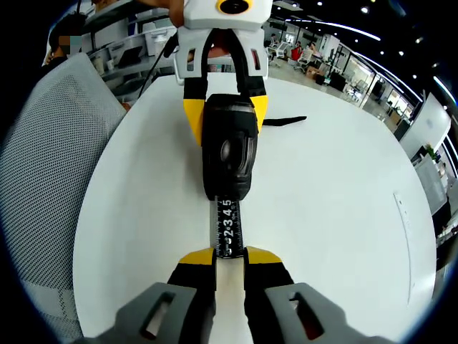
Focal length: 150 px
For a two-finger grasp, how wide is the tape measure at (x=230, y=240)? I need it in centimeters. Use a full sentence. The span of the tape measure at (x=230, y=240) from edge to edge is 2 cm.
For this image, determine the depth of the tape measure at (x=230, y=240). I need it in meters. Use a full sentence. The estimated depth of the tape measure at (x=230, y=240) from the camera is 0.12 m.
